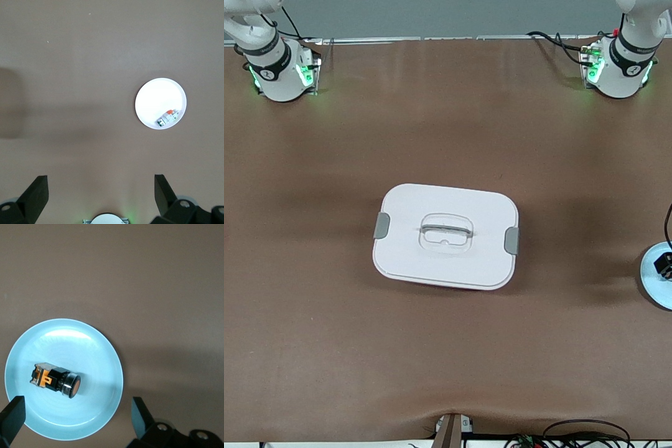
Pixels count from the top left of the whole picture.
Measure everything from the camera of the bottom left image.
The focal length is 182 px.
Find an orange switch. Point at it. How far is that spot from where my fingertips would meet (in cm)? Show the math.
Where the fingertips would meet: at (78, 406), depth ≈ 16.4 cm
Orange switch: at (55, 381), depth ≈ 25.3 cm
Ahead = object depth - fingertip depth = 25.3 - 16.4 = 8.9 cm
Right of the fingertips ≈ -3.8 cm
Down from the fingertips ≈ -0.2 cm
Distance = √(ahead² + right² + down²) = √(8.9² + (-3.8)² + (-0.2)²) = 9.7 cm
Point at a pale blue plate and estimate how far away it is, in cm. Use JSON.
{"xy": [95, 345], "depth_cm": 27.5}
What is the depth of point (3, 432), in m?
0.11
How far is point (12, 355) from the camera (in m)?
0.29
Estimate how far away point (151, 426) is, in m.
0.11
